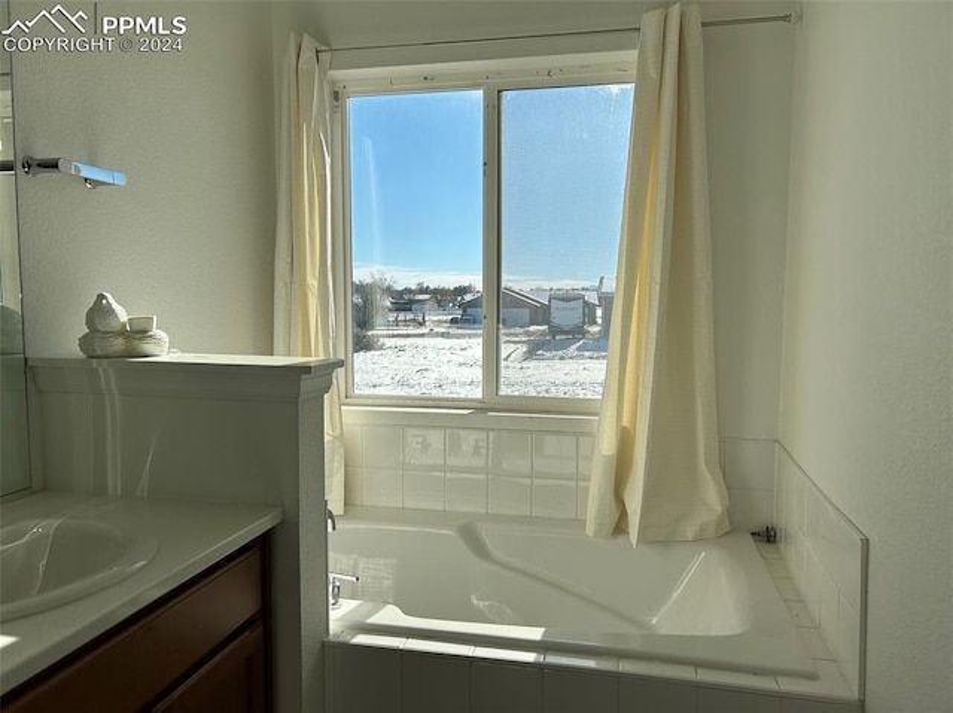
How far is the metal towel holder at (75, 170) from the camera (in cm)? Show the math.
Edge pixels: (21, 162), (126, 182)
Real size ≈ 24.0 cm
Size in pixels = sqrt((126 - 21)^2 + (182 - 162)^2) = 107 px
Focal length ≈ 680 px
Distance from the camera = focal length * real size / size in pixels = 680 * 24.0 / 107 = 152.5 cm
